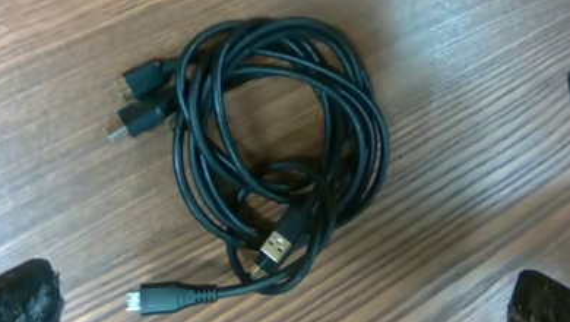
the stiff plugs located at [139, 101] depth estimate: 252 mm
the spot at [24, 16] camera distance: 241 mm
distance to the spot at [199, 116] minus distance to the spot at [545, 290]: 158 mm
